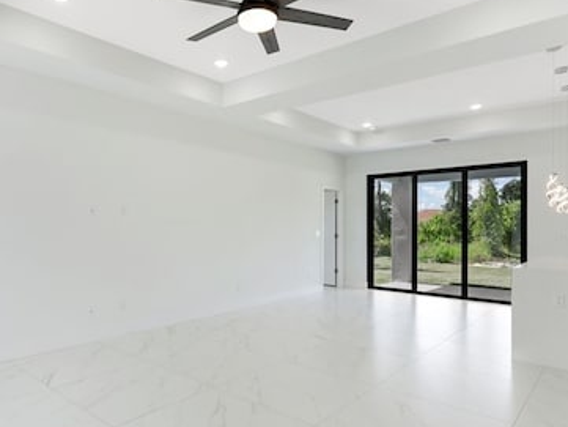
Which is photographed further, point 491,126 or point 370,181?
point 370,181

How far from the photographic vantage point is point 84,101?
4279mm

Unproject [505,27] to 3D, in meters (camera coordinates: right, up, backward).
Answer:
(1.62, 1.39, -3.45)

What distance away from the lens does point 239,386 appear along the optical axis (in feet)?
10.8

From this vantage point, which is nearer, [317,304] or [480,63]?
[480,63]

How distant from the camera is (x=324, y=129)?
722 centimetres

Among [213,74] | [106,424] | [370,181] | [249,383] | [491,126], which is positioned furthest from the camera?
[370,181]

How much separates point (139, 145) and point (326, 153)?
4410 mm

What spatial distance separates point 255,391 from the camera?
3231mm

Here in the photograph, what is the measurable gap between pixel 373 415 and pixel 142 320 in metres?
3.07

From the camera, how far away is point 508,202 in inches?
291

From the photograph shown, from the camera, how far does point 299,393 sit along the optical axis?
3.25 meters

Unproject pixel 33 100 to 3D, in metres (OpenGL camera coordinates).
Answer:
(-2.49, 1.12, -3.84)

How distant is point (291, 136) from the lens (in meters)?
6.99

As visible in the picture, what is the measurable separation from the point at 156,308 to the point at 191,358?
1357 millimetres

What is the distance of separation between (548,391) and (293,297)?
433 centimetres

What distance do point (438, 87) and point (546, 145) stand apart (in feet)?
8.50

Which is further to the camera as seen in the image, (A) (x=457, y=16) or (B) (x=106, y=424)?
(A) (x=457, y=16)

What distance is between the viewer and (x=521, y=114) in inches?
262

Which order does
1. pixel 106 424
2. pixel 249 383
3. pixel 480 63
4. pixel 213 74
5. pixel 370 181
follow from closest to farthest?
pixel 106 424 → pixel 249 383 → pixel 480 63 → pixel 213 74 → pixel 370 181

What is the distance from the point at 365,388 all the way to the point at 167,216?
313 cm

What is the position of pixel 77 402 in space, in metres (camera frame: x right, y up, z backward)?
(-1.52, -1.38, -2.82)

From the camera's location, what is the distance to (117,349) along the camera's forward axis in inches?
162
